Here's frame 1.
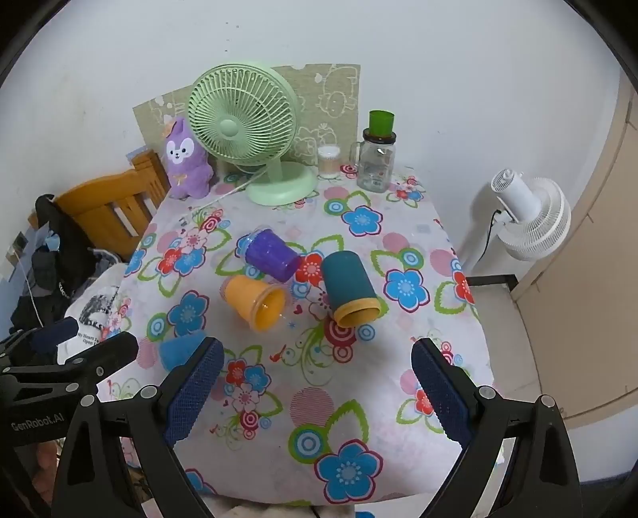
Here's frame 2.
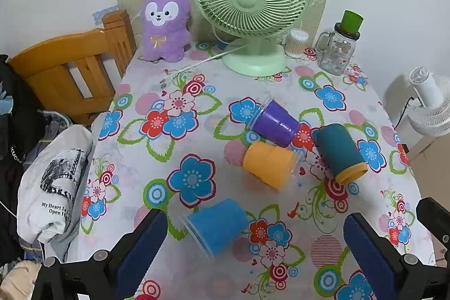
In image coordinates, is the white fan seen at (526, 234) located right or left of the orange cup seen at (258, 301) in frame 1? right
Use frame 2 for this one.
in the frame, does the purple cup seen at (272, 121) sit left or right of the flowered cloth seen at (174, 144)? right
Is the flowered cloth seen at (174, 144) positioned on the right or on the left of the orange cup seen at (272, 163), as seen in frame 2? left
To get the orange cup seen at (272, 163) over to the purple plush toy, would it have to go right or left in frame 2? left
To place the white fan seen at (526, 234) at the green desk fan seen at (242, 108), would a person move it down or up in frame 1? up
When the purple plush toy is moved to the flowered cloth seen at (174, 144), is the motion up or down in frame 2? down
